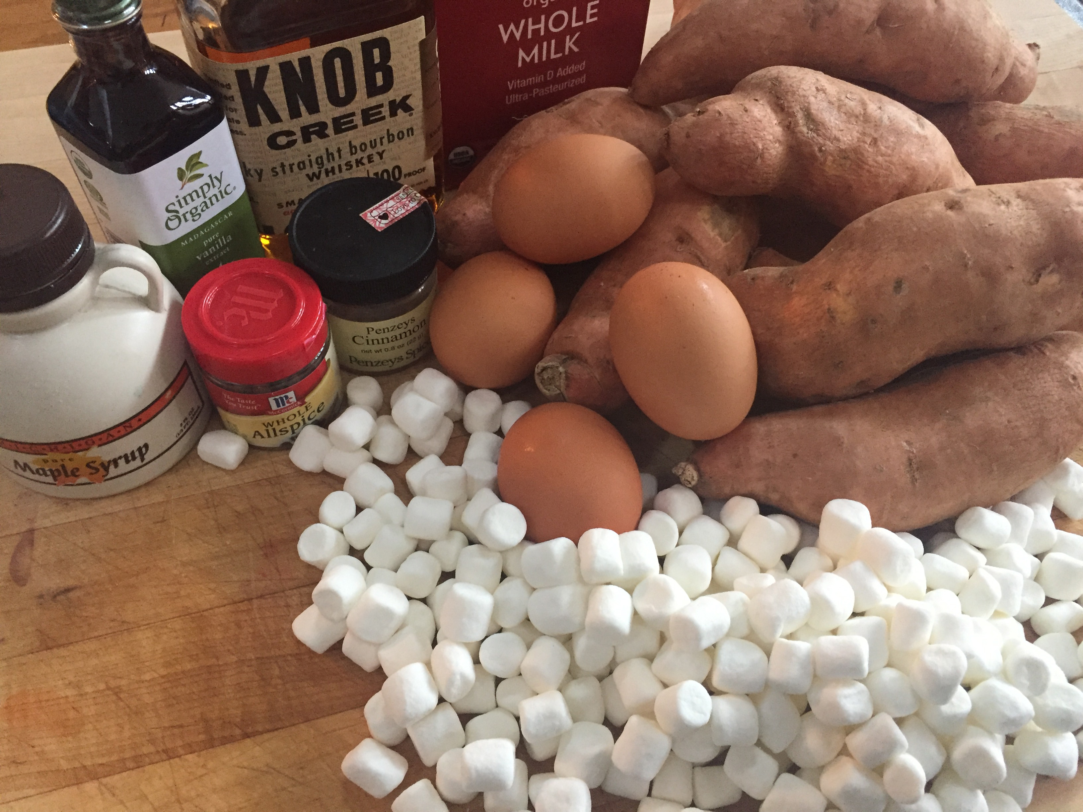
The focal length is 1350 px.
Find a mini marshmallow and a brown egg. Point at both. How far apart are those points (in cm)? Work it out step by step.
Mini marshmallow: pixel (641, 748), depth: about 39.5 cm
Brown egg: pixel (684, 351), depth: about 41.5 cm
Offset across the image: about 11.8 cm
Depth offset = 41.5 - 39.5 = 2.0 cm
Straight-line distance = sqrt(offset across the image^2 + depth offset^2) = sqrt(11.8^2 + 2.0^2) = 12.0 cm
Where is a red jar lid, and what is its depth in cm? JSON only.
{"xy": [254, 320], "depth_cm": 43.8}
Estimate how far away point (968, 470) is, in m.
0.444
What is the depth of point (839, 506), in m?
0.429
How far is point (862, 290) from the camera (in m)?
0.440
